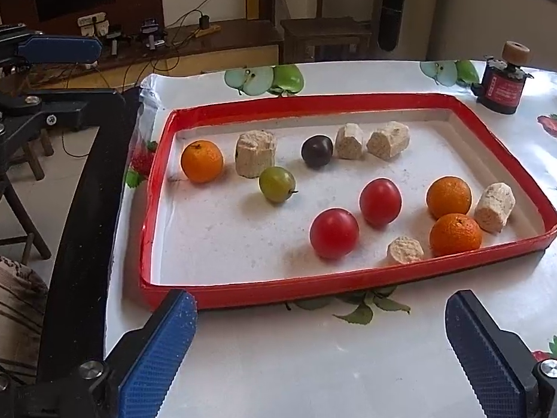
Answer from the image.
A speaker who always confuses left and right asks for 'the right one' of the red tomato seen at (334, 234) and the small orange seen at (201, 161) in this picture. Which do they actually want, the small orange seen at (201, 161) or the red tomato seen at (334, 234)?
the small orange
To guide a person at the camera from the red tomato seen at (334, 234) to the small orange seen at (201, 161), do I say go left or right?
left
